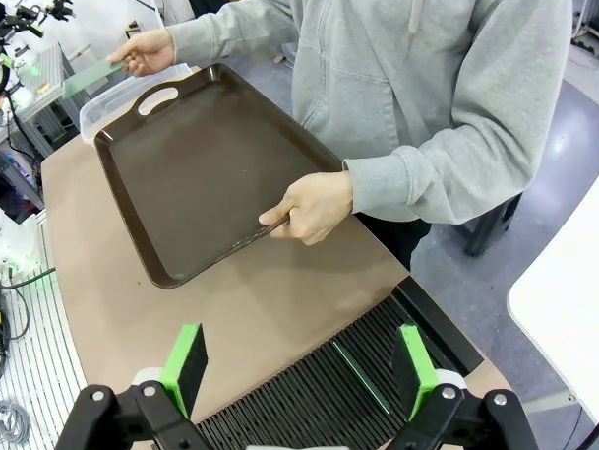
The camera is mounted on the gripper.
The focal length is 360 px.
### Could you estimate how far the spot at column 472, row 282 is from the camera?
The depth is 1400 millimetres.

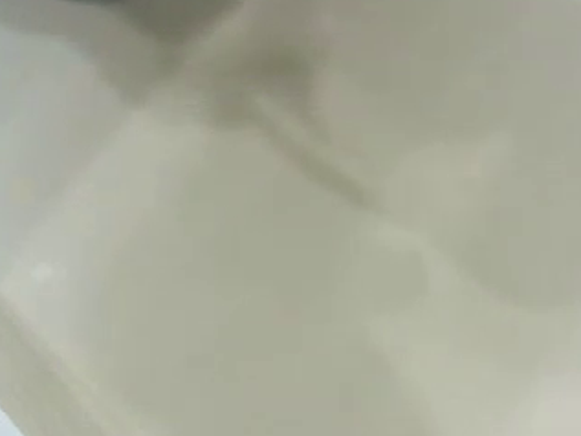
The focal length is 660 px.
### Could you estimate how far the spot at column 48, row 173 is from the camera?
The depth is 378 millimetres.

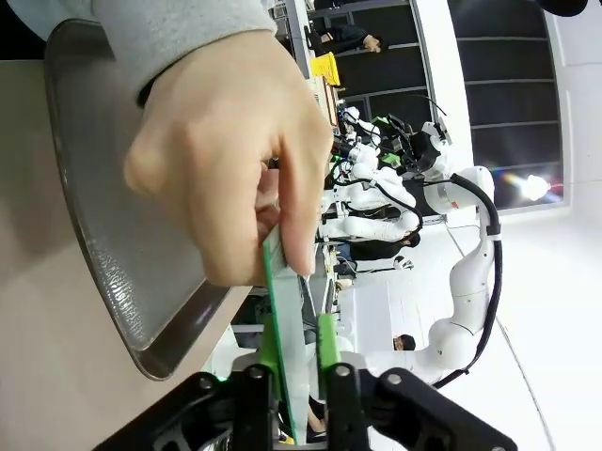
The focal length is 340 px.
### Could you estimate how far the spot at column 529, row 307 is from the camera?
The depth is 3168 millimetres.

